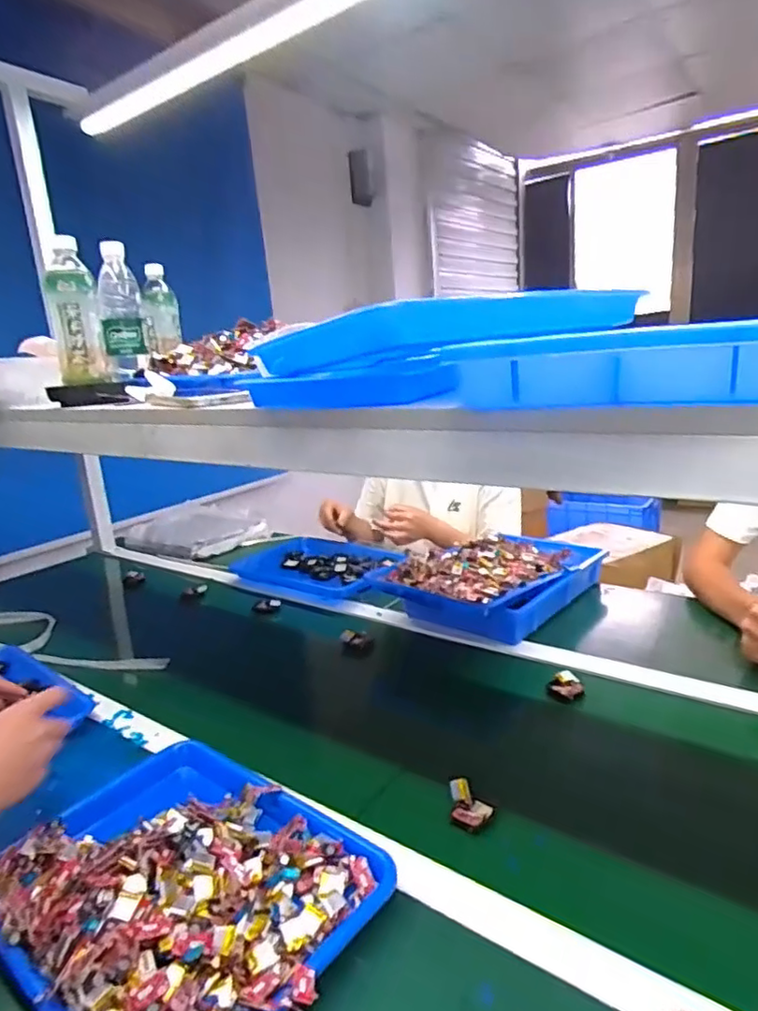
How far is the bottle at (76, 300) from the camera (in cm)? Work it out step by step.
Edge pixels: (61, 234), (84, 384)
True size ≈ 21.0 cm
Size in the image = √((84 - 61)² + (384 - 234)²) = 152 px
Focal length ≈ 620 px
Distance = focal length · true size / size in the image = 620 · 21.0 / 152 = 85.7 cm
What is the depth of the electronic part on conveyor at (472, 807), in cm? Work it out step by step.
Edge pixels: (466, 778), (466, 831)
True size ≈ 5.3 cm
Size in the image = 831 - 778 = 53 px
Distance = focal length · true size / size in the image = 620 · 5.3 / 53 = 62.0 cm
